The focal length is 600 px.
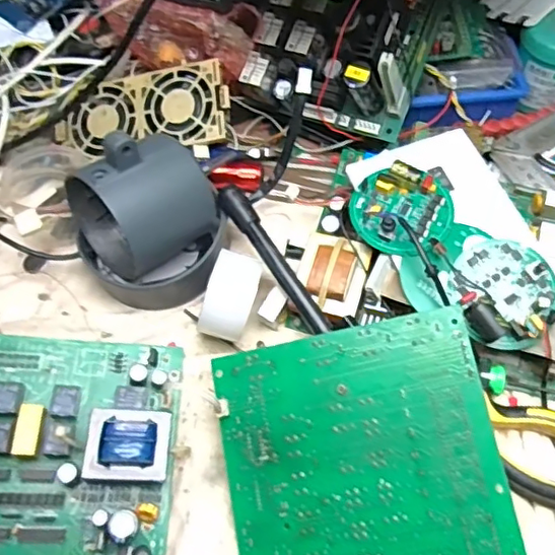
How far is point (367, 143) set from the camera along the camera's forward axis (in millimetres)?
500

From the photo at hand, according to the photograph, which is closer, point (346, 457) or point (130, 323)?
point (346, 457)

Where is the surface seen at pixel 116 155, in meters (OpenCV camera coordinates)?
(-0.101, -0.076, 0.378)

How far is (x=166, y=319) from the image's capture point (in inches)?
17.70

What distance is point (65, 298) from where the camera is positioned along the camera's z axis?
1.518 ft

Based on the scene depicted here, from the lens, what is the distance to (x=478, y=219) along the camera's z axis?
420 mm

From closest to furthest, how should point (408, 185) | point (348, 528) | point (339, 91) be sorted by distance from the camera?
1. point (348, 528)
2. point (408, 185)
3. point (339, 91)

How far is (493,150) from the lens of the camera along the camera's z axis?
0.479 m

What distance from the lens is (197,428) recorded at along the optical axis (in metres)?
0.414

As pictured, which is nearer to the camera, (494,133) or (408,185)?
(408,185)

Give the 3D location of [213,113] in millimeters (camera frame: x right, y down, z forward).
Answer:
(-49, -127, 464)

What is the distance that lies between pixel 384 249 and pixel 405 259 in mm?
16

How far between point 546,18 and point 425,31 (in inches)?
4.39

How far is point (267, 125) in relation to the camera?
0.535m

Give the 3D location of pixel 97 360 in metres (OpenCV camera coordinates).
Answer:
(-0.121, 0.056, 0.415)

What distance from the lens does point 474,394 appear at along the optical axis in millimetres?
351

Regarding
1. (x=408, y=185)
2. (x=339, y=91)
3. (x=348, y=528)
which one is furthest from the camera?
(x=339, y=91)

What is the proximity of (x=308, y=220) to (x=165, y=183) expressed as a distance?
127mm

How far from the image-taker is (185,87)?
1.563 ft

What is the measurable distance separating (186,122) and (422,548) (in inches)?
13.32

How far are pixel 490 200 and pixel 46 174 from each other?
13.87 inches

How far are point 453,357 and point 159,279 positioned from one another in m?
0.210
